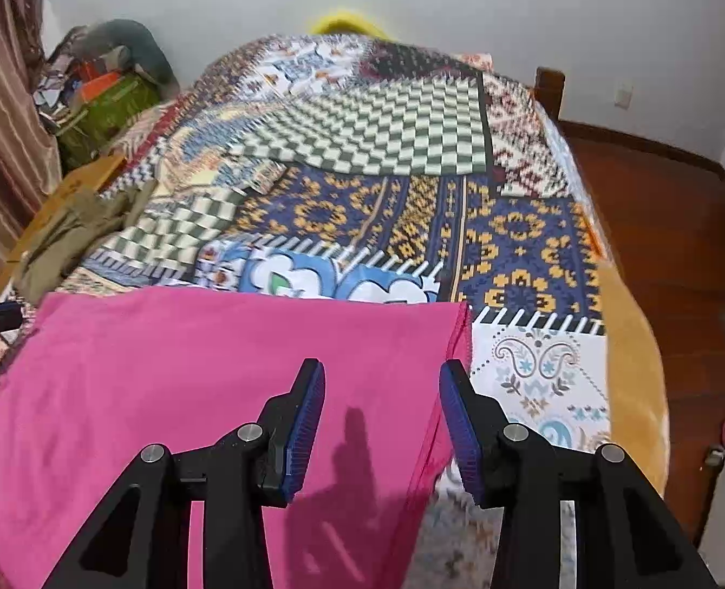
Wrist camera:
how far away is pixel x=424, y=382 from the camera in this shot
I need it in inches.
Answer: Approx. 6.4 in
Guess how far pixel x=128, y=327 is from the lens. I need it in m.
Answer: Approx. 0.191 m
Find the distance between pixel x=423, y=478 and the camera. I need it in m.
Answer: Approx. 0.139 m
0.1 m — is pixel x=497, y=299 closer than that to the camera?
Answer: No
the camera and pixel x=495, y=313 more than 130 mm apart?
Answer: Yes
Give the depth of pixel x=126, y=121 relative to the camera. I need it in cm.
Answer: Approx. 112.5 cm
